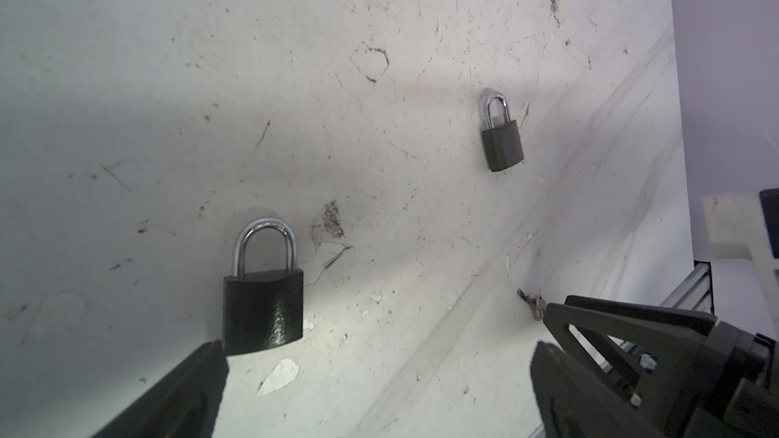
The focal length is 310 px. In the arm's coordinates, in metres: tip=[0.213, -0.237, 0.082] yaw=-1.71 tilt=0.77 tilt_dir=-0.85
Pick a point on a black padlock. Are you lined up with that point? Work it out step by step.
Black padlock: pixel (263, 305)
Going straight down, the gripper lands at: (304, 310)
Error right in the image ≈ -0.022 m
Error up in the image ≈ 0.008 m
Image right, in the arm's axes = (cos(yaw), sin(yaw)) = (cos(-1.71), sin(-1.71)) = (-0.139, -0.990)
Image up, in the arm's axes = (-sin(yaw), cos(yaw)) = (0.990, -0.139)
Move = error right × image right + error up × image up = -0.022 × (-0.139, -0.990) + 0.008 × (0.990, -0.139) = (0.011, 0.021) m
Target = tip + move = (0.213, -0.237) + (0.011, 0.021) = (0.224, -0.216) m
Distance to move = √(0.011² + 0.021²) = 0.024 m
Lined up (within 0.02 m)? 0.024 ≥ 0.02, so no
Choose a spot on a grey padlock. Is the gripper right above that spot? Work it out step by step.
Grey padlock: pixel (502, 148)
Going straight down, the gripper lands at: (304, 310)
Error right in the image ≈ 0.134 m
Error up in the image ≈ 0.085 m
Image right, in the arm's axes = (cos(yaw), sin(yaw)) = (cos(-1.71), sin(-1.71)) = (-0.139, -0.990)
Image up, in the arm's axes = (-sin(yaw), cos(yaw)) = (0.990, -0.139)
Move = error right × image right + error up × image up = 0.134 × (-0.139, -0.990) + 0.085 × (0.990, -0.139) = (0.066, -0.144) m
Target = tip + move = (0.213, -0.237) + (0.066, -0.144) = (0.279, -0.381) m
Distance to move = √(0.066² + (-0.144)²) = 0.158 m
Lined up (within 0.02 m)? 0.158 ≥ 0.02, so no
